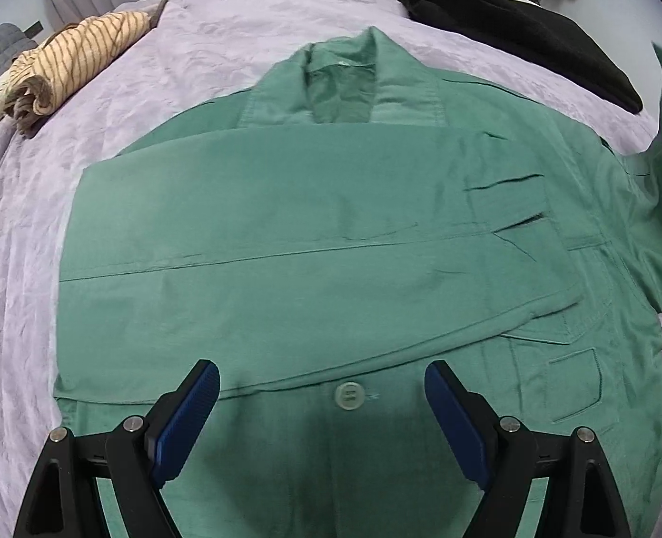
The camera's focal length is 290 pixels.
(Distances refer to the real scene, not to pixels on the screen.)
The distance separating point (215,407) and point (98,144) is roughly 0.319 m.
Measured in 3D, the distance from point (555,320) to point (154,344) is 0.259 m.
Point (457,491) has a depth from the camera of 0.115 m.
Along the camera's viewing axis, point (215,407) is 0.144 m out.
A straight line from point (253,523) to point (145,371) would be 0.113 m long.
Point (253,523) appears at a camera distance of 0.113 m.
